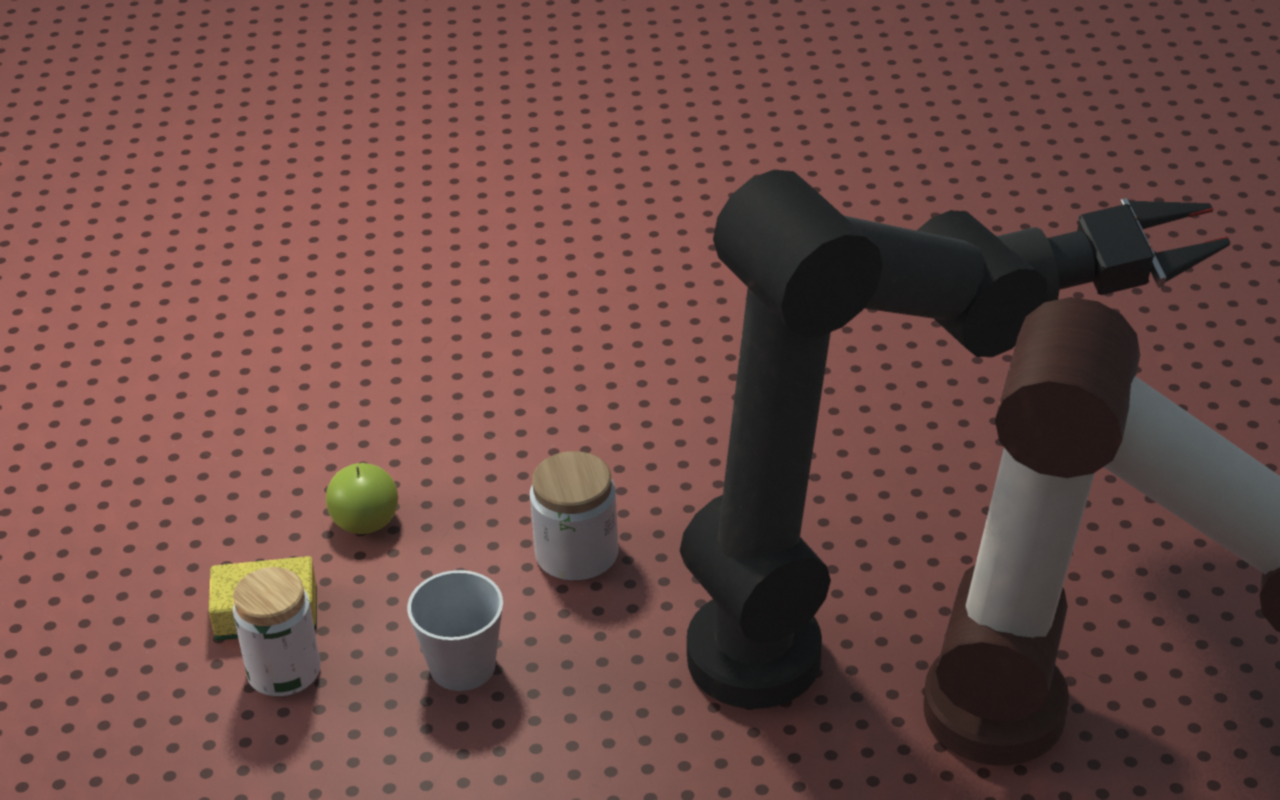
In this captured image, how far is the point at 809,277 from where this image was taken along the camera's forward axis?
1731 mm

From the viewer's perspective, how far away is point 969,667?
6.268 ft

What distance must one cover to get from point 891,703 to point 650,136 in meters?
0.938

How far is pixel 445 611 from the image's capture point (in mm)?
2073

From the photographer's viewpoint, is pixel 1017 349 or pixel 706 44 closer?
pixel 1017 349

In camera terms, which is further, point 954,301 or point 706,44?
point 706,44

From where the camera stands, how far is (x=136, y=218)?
2625 mm

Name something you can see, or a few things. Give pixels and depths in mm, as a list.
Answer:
- jar (574, 516): 2098 mm

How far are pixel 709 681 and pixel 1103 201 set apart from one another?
0.886 metres

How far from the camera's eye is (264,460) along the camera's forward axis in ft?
7.547

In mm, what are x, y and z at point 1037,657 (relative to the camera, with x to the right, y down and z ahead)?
(336, 218, 1891)

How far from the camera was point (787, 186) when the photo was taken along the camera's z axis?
177.3cm

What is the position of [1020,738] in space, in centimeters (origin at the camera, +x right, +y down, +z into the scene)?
(33.2, 29.5, 194.9)

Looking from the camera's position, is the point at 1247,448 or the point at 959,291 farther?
the point at 1247,448

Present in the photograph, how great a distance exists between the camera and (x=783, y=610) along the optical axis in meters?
1.963

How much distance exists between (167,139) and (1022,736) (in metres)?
1.359

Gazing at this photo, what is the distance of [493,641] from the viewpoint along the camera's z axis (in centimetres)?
202.8

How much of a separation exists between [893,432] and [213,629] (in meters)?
0.716
